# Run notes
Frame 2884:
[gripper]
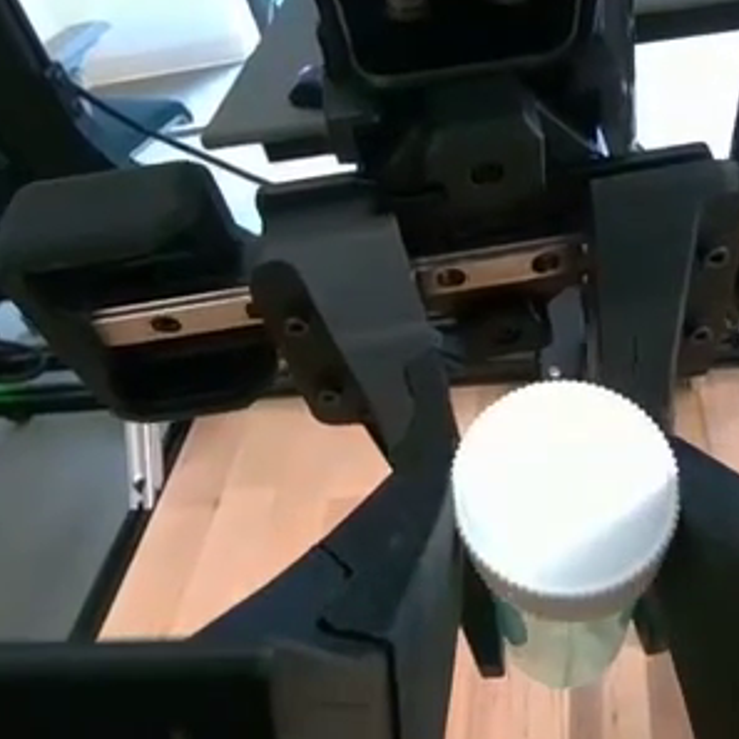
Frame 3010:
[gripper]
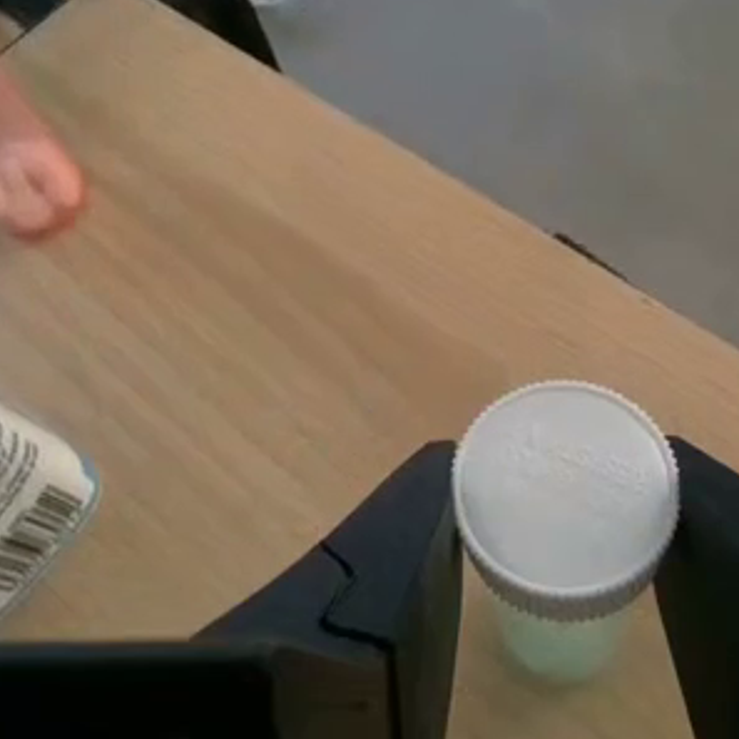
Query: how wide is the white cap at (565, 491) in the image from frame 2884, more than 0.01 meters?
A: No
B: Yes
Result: B
